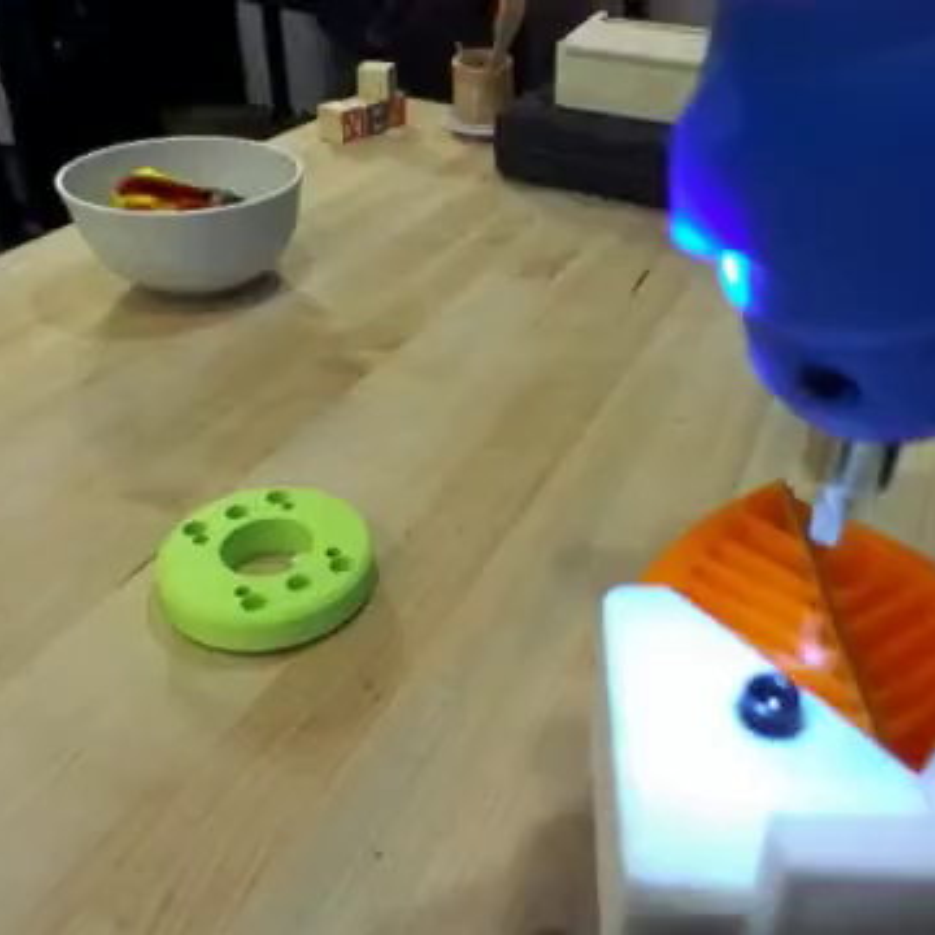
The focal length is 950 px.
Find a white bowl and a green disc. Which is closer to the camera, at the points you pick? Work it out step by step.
White bowl: at (183, 250), depth ≈ 57.6 cm
Green disc: at (263, 559), depth ≈ 41.7 cm
Depths: 41.7 < 57.6
Closer to the camera: green disc
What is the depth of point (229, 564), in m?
0.406
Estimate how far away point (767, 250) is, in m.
0.086
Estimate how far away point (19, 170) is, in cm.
263.0
